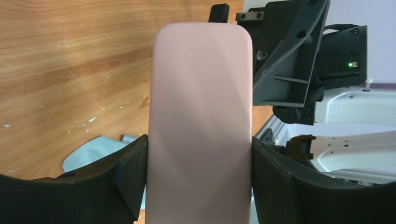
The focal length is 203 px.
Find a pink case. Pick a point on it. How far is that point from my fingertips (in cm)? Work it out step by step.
Where the fingertips would meet: pixel (200, 139), depth: about 14.9 cm
Pink case: pixel (201, 79), depth: about 12.9 cm
Ahead = object depth - fingertip depth = 12.9 - 14.9 = -2.0 cm
Right of the fingertips: about 0.1 cm
Down from the fingertips: about -4.1 cm
Straight-line distance = sqrt(ahead^2 + right^2 + down^2) = sqrt((-2.0)^2 + 0.1^2 + (-4.1)^2) = 4.6 cm
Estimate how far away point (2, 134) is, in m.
0.172
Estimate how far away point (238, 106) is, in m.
0.128
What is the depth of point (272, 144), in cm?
60.4
